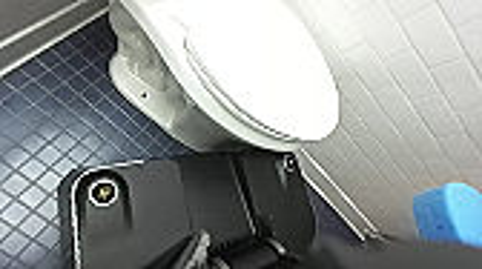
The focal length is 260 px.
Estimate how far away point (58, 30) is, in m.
0.771
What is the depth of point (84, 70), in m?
0.821
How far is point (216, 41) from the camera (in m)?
0.532
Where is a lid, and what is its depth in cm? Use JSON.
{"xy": [253, 47], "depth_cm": 58.7}
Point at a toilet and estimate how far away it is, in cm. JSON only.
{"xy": [219, 70], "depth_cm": 52.0}
